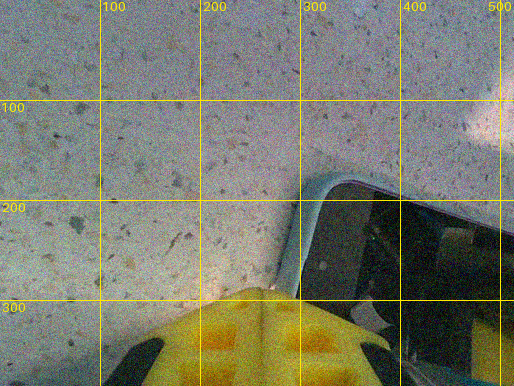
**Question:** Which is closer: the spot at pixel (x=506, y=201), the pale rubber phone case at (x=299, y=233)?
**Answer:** The pale rubber phone case at (x=299, y=233)

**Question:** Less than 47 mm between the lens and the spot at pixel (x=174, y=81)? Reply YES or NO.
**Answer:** NO

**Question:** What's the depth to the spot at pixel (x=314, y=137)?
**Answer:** 106 mm

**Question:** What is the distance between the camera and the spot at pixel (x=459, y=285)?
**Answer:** 132 mm

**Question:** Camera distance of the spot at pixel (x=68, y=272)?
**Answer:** 77 mm

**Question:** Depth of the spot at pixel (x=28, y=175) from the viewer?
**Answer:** 73 mm

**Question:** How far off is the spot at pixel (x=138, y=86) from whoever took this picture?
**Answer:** 82 mm

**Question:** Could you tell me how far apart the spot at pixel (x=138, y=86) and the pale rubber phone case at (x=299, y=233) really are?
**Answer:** 63 mm

